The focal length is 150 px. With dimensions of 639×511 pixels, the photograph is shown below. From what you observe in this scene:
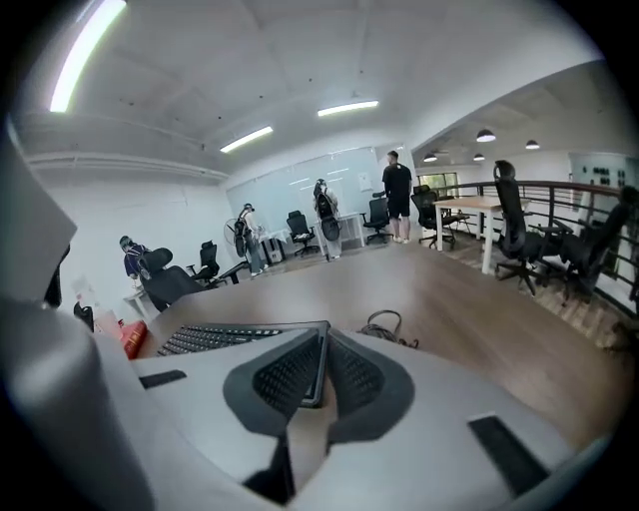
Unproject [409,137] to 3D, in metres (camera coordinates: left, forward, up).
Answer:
(-2.261, 3.027, 3.120)

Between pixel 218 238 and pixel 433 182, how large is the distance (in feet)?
27.911

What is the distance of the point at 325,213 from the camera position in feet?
8.286

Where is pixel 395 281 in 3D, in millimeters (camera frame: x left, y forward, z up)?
(-183, 359, -66)

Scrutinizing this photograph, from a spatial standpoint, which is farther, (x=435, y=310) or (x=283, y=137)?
(x=283, y=137)

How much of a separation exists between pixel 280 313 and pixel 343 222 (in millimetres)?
3634

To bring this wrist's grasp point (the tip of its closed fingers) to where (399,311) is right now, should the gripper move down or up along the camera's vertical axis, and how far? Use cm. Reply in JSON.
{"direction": "down", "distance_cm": 5.7}

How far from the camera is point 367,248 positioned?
3023mm

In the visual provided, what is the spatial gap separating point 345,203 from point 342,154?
128.9cm

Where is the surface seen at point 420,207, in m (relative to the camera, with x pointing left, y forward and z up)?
(-1.699, 2.306, 0.857)

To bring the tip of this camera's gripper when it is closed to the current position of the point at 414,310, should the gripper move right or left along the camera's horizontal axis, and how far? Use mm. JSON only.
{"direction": "right", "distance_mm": 184}

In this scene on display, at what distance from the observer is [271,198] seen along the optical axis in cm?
390.6

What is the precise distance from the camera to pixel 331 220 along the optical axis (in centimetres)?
254.4

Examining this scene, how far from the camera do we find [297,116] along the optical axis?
3.019 metres

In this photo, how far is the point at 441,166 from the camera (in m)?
4.914

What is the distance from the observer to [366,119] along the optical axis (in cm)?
307.2

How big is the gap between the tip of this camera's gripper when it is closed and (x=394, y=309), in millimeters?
235

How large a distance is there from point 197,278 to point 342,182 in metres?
4.059

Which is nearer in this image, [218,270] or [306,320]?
[306,320]

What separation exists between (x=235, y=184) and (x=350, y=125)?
3609 millimetres

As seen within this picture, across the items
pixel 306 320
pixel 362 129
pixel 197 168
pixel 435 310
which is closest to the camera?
pixel 435 310

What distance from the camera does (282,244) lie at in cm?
402.1

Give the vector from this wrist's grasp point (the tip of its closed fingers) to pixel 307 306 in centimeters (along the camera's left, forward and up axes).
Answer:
(3.4, 25.7, -7.4)

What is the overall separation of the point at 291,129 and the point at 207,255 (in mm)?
3853

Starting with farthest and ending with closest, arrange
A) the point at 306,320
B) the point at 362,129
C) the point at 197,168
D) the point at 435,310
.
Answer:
the point at 362,129, the point at 197,168, the point at 306,320, the point at 435,310

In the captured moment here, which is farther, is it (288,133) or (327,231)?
(288,133)

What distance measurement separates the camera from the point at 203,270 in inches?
104.67
